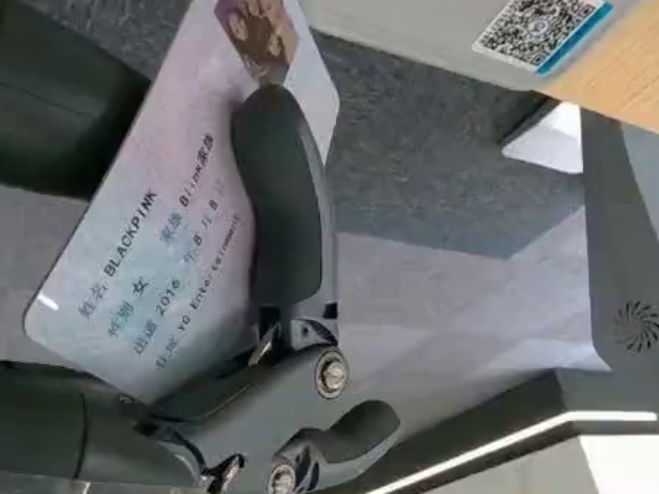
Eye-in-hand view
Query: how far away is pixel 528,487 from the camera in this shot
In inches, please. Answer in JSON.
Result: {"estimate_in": 126.3}
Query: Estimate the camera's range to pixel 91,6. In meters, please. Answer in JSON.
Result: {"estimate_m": 1.010}
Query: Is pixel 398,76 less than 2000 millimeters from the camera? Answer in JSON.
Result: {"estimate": true}
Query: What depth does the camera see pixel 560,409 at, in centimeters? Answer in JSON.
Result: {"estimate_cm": 311.8}
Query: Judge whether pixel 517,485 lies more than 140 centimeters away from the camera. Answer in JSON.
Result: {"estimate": true}
